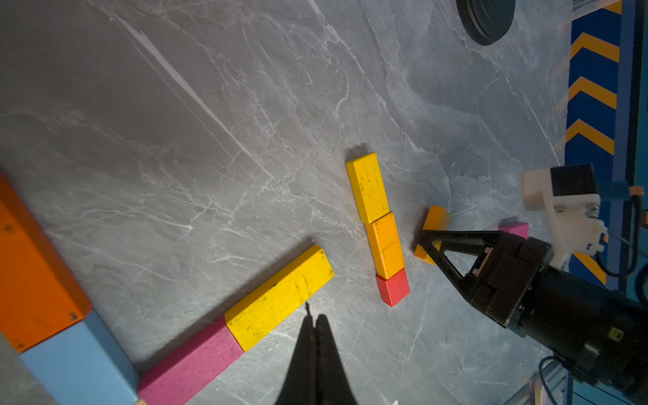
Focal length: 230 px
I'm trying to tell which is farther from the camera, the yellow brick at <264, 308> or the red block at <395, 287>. The red block.
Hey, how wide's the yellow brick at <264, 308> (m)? 0.032 m.
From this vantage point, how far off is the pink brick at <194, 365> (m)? 0.159 m.
